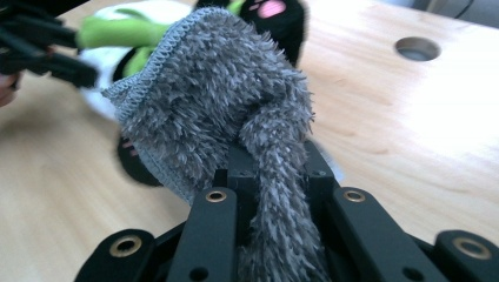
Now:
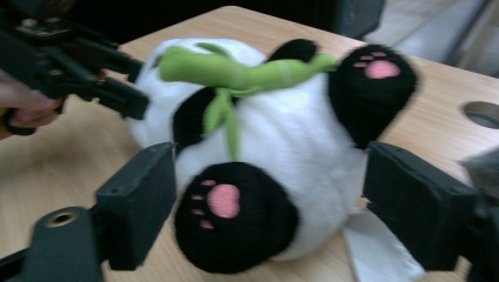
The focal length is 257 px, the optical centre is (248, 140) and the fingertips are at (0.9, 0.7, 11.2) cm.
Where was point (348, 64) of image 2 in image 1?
[246, 8]
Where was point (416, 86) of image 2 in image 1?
[304, 19]
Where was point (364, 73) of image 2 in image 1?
[257, 14]
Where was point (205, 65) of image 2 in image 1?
[120, 29]
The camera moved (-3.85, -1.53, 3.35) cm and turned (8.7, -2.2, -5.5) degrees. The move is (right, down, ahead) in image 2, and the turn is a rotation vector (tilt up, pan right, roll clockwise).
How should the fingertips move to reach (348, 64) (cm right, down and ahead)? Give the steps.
In image 1: (246, 8)
Lens distortion: small
With the camera's turn undone = (246, 8) rotated by (-8.7, 2.2, 5.5) degrees = (266, 55)
Shift in x = 266 - 348 = -82 px
Pixels from centre = 266 - 248 = 18 px
Depth = (focal length * move right - pixels from centre * move ahead) / shift = (257 * (-3.85) - 18 * 3.35) / (-82) = (-989.45 - 60.3) / (-82) = -1049.75 / (-82) = 12.8 cm
Right of the camera = (x - centre x) * depth / focal length = (348 - 248) * 12.8 / 257 = 5.0 cm
Down from the camera = (y - centre y) * depth / focal length = (64 - 140) * 12.8 / 257 = -3.8 cm
Offset = (right, down, depth) - fingertips = (5.0, -3.8, 12.8) - (0.9, 0.7, 11.2) = (4.1, -4.5, 1.6) cm
Would the fingertips close on that exact spot? no
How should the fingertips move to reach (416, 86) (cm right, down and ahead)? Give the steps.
In image 1: (304, 19)
Lens distortion: small
With the camera's turn undone = (304, 19) rotated by (-8.7, 2.2, 5.5) degrees = (320, 69)
Shift in x = 320 - 416 = -96 px
Pixels from centre = 320 - 248 = 72 px
Depth = (focal length * move right - pixels from centre * move ahead) / shift = (257 * (-3.85) - 72 * 3.35) / (-96) = (-989.45 - 241.2) / (-96) = -1230.65 / (-96) = 12.8 cm
Right of the camera = (x - centre x) * depth / focal length = (416 - 248) * 12.8 / 257 = 8.4 cm
Down from the camera = (y - centre y) * depth / focal length = (86 - 140) * 12.8 / 257 = -2.7 cm
Offset = (right, down, depth) - fingertips = (8.4, -2.7, 12.8) - (0.9, 0.7, 11.2) = (7.5, -3.4, 1.6) cm
Would the fingertips close on that exact spot? no
